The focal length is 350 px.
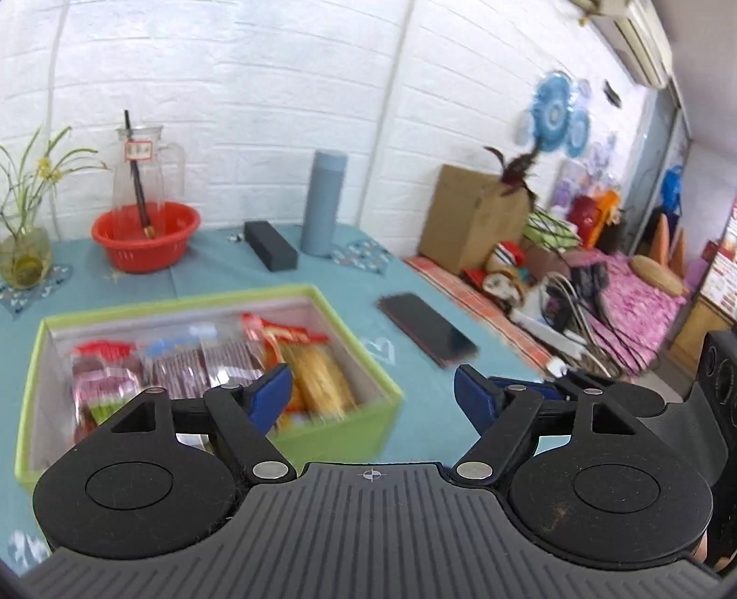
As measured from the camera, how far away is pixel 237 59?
454 mm

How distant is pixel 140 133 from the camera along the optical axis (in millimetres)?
368

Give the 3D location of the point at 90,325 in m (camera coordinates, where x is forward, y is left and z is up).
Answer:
(0.227, 0.241, -0.025)

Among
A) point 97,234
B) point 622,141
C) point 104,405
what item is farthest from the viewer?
point 622,141

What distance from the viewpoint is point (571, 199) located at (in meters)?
1.272

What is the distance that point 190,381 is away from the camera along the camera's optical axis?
210mm

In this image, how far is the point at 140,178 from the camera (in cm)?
41.8

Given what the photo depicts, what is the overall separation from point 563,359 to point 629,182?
5.624 ft

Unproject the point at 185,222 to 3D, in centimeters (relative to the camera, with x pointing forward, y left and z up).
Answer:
(50.5, 30.2, 12.5)

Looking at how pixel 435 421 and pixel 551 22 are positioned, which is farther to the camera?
pixel 551 22

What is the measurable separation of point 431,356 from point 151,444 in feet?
1.283

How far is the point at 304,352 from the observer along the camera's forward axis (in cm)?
28.3

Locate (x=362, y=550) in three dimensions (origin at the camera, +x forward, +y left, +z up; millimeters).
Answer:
(43, 1, -38)

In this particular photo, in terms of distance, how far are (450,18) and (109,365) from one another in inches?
34.31

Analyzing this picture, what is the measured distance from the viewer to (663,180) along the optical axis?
1.937 metres

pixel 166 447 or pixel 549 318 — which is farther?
pixel 549 318

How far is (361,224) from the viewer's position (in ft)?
2.610

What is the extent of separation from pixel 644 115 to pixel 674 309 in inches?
45.45

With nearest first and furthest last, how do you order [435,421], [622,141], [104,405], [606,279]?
[104,405], [435,421], [606,279], [622,141]

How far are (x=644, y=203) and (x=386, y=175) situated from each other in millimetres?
2442

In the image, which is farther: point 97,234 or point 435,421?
point 97,234

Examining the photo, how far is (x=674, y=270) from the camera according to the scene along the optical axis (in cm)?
206.2

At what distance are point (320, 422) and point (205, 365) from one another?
0.090 metres
